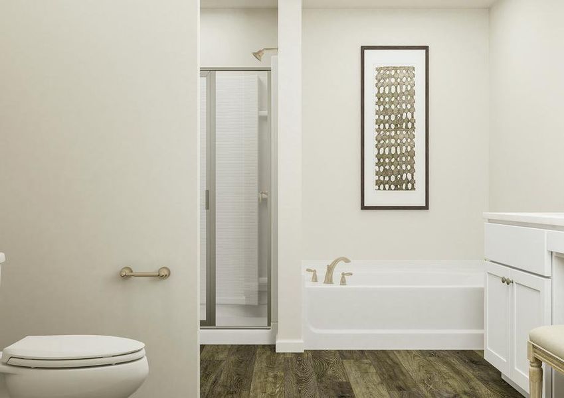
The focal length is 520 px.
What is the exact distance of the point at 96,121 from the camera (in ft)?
6.75

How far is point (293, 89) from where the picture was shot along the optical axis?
3572 mm

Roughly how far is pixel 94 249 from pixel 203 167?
179 cm

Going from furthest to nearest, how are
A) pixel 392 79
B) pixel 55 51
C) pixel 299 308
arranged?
pixel 392 79, pixel 299 308, pixel 55 51

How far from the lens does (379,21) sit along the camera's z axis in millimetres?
4355

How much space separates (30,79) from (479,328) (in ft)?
10.2

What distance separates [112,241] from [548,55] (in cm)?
299

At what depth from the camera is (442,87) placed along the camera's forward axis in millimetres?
4363

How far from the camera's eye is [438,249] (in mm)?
4355

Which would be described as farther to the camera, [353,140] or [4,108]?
[353,140]

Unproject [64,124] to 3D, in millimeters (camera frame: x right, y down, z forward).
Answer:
(-865, -297, 2055)

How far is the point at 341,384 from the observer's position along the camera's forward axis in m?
2.86

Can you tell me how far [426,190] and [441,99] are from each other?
2.57ft

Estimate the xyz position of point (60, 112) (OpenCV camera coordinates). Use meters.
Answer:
(-0.88, -0.34, 2.05)

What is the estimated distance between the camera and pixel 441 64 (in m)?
4.36

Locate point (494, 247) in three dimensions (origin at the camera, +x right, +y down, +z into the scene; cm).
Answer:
(116, 26, 281)

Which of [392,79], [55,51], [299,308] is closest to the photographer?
[55,51]

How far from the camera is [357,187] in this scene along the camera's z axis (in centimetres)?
434

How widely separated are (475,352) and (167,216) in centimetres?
245

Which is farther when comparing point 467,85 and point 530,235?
point 467,85

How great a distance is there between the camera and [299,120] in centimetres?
356

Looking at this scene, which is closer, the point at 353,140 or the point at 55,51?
the point at 55,51

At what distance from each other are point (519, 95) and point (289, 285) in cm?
218
